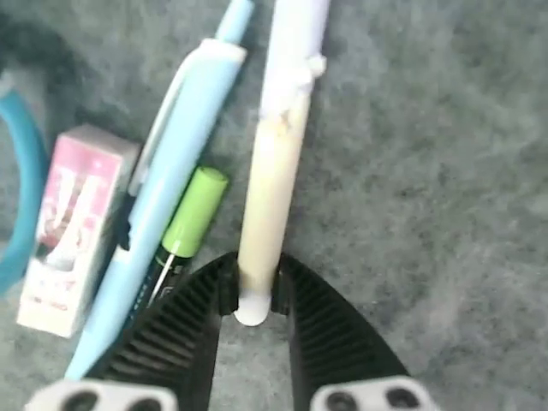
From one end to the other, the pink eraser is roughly 0.060 m.
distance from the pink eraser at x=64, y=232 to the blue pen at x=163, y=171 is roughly 0.029 m
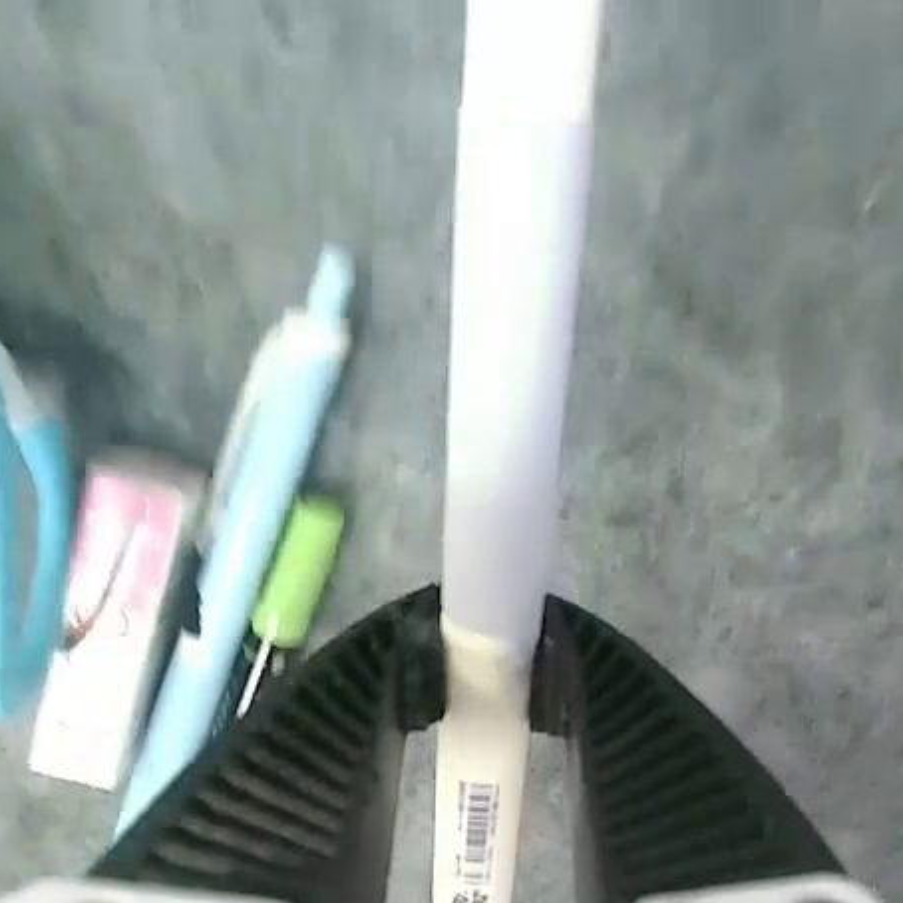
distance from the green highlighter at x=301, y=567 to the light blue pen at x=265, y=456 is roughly 0.020 m
